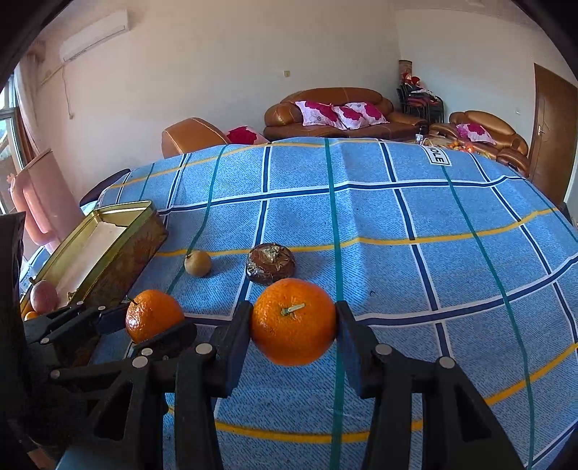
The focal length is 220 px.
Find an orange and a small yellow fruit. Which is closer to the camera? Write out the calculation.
Orange: pixel (293, 320), depth ≈ 9.4 cm
Small yellow fruit: pixel (197, 261), depth ≈ 19.1 cm
Compare the depths: 9.4 < 19.1
Closer: orange
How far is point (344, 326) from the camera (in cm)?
9.0
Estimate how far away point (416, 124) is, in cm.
234.3
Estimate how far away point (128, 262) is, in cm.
19.6
